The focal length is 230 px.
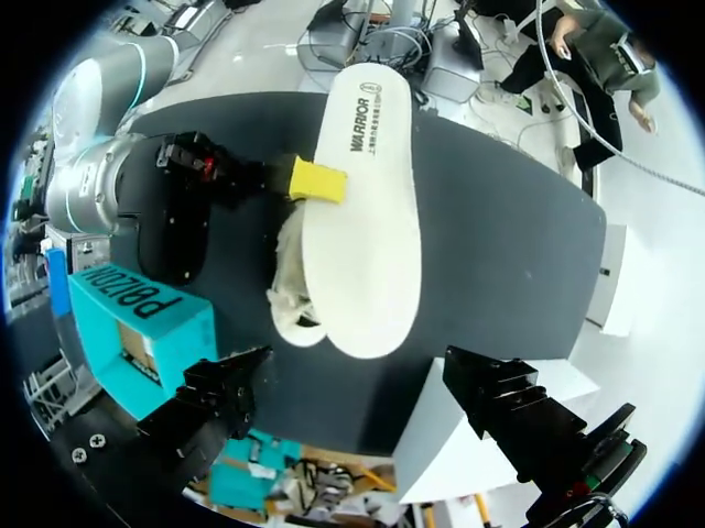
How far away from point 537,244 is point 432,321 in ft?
0.767

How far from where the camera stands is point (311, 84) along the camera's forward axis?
818mm

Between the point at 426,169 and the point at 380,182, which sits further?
the point at 426,169

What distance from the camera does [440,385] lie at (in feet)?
1.008

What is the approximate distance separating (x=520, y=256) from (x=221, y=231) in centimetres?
48.9

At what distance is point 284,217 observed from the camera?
1.040 feet

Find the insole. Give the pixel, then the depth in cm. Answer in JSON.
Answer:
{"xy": [369, 210], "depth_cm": 15.5}

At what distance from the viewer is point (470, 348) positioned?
0.352 metres

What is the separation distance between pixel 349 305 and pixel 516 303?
0.333 metres

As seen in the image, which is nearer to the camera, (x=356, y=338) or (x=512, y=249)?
(x=356, y=338)

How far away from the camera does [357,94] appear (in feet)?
0.475

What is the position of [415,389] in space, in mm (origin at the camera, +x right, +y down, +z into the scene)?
(103, 215, 370)

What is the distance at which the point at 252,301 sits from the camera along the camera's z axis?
0.343 meters

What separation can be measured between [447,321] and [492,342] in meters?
0.109

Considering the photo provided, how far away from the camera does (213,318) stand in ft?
1.137

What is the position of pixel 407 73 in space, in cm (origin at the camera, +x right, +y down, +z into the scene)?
(22.4, -91.2, 77.1)

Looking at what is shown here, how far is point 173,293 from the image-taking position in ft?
1.053

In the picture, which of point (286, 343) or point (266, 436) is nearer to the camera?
point (286, 343)
